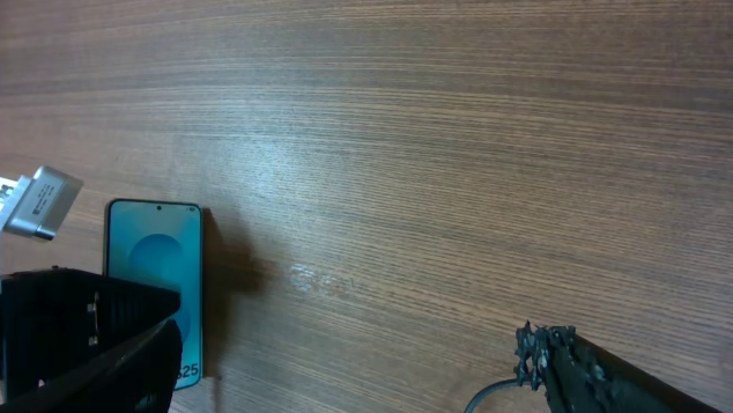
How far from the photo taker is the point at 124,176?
0.350 meters

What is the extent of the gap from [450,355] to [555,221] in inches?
4.25

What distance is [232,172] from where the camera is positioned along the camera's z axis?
0.312m

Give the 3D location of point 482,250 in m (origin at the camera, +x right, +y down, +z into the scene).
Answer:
(0.075, 0.029, 0.244)

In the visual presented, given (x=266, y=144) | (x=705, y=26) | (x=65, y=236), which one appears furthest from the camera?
(x=65, y=236)

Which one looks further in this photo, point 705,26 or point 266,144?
point 266,144

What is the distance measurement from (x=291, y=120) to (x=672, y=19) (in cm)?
25.9

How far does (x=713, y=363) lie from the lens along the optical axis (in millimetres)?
202

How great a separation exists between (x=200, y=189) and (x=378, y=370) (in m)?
0.208

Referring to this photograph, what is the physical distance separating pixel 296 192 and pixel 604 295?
0.216 m

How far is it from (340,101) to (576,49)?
0.536 feet

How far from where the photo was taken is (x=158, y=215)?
0.921 ft

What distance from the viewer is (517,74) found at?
0.821 feet

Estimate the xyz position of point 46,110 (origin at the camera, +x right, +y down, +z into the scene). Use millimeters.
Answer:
(-347, -104, 398)

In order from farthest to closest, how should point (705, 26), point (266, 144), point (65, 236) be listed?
point (65, 236), point (266, 144), point (705, 26)

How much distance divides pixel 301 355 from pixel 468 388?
0.119m

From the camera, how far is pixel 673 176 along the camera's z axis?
0.217 m

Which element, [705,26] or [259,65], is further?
[259,65]

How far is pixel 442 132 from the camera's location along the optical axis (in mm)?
261

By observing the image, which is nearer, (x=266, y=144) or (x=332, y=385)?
(x=332, y=385)

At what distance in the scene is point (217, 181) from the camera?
316 millimetres

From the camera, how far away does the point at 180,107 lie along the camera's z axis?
33.9cm

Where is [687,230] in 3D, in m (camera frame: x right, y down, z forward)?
(0.181, 0.014, 0.212)
